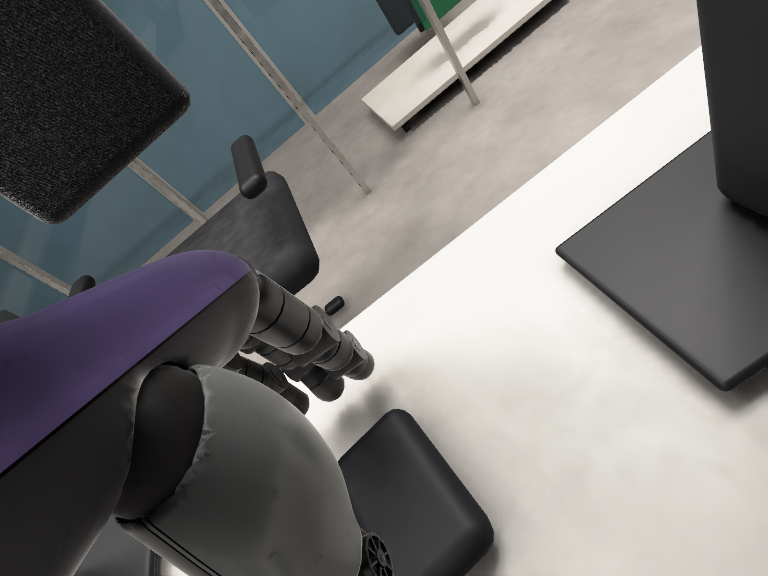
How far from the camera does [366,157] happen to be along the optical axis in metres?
2.21

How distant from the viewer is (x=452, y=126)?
1944mm

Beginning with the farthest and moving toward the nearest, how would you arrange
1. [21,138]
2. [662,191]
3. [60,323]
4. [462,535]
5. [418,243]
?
[418,243] → [21,138] → [662,191] → [462,535] → [60,323]

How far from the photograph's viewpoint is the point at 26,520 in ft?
0.26

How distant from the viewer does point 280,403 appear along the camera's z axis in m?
0.14

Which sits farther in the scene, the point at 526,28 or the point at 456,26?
the point at 456,26

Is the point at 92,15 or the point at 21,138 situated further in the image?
the point at 21,138

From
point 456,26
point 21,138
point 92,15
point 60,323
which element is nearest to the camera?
point 60,323

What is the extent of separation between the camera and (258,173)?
0.91 m

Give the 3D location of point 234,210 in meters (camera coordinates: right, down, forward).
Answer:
(-0.396, -0.205, 1.227)

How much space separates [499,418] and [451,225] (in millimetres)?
1333

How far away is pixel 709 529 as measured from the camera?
211 millimetres

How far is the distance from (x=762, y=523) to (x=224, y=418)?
23.3cm

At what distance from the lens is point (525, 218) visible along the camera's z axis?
38.4 cm

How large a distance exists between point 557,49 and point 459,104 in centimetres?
42.8

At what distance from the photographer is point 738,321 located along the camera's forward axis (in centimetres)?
23.8

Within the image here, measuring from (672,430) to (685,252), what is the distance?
0.10 metres

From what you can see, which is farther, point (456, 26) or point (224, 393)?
point (456, 26)

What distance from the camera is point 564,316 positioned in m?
0.31

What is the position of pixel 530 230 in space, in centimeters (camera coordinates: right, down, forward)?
(11.8, -4.6, 37.3)

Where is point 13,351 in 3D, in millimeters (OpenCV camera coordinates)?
(-75, 13, 94)

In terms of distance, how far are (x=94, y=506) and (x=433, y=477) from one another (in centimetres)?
21.0

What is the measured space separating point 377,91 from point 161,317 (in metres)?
2.44
